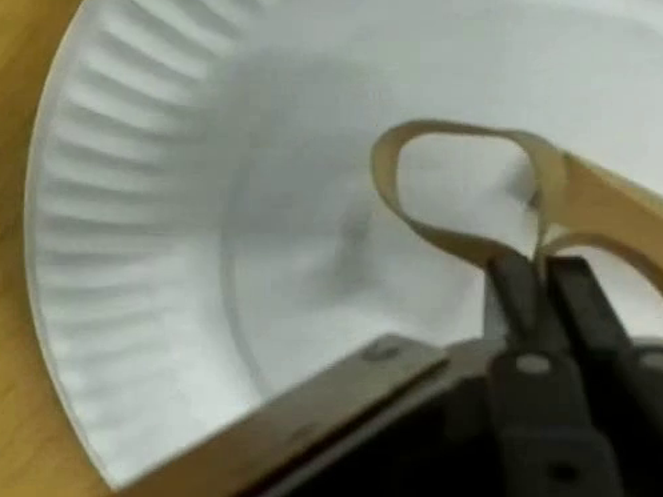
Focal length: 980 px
Operator: What depth would a depth sensor at the camera report for point (499, 100)? Measure in metres. Roughly is fine. Use a full sentence.
Robot: Point (499, 100) sits 0.21 m from the camera.
Operator: I'm wondering how far point (511, 448) is from the white paper plate seen at (124, 276). Measure in metres. Roughly is fine. Use a full sentence.
Robot: As the crow flies, the white paper plate seen at (124, 276) to point (511, 448) is 0.15 m.
Operator: What depth does the camera see the white paper plate seen at (124, 276) at? Measure in metres. Roughly is fine. Use a full sentence.
Robot: From where the picture was taken, the white paper plate seen at (124, 276) is about 0.23 m away.
Operator: depth of point (360, 255)
Measure in metres. Roughly is fine. Use a full sentence.
Robot: The distance between the camera and point (360, 255) comes out to 0.23 m.
